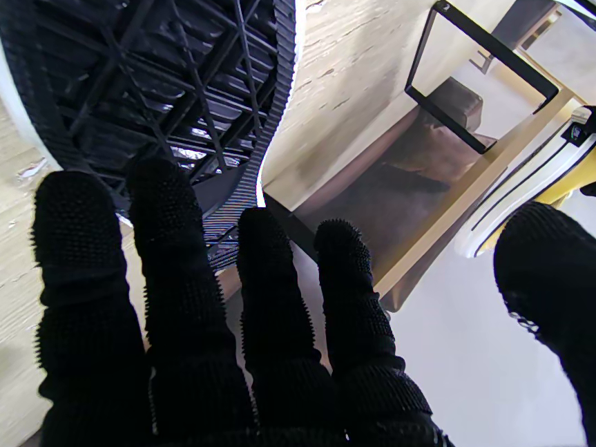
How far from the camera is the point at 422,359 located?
20.90 inches

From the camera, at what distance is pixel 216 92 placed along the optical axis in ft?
0.38

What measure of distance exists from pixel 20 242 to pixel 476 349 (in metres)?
0.56

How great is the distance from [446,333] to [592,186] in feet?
0.86

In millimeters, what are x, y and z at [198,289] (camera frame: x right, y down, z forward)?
(-22, 15, 83)

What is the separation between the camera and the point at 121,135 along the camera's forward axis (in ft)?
0.36

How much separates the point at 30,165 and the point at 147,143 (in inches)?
2.68

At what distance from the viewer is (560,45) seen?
2.968ft

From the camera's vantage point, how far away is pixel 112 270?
0.08m

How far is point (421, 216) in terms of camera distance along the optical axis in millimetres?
631

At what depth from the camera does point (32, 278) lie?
7.87 inches

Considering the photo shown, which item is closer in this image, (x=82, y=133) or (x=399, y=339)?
(x=82, y=133)

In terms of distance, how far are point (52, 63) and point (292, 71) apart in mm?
71

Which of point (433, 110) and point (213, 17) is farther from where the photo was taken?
point (433, 110)

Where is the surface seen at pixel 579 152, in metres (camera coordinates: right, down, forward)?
(0.269, -0.068, 0.375)

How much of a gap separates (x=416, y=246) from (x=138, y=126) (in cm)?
32.5

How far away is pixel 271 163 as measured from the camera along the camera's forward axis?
14.34 inches

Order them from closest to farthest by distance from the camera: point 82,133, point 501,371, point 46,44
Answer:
point 46,44 < point 82,133 < point 501,371

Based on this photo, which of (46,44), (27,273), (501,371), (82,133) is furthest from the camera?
(501,371)

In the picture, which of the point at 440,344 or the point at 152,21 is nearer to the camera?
the point at 152,21

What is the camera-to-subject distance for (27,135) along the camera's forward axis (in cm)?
9.7

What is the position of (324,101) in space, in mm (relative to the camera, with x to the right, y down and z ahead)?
(24, -113, 353)

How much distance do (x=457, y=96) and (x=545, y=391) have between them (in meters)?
0.55
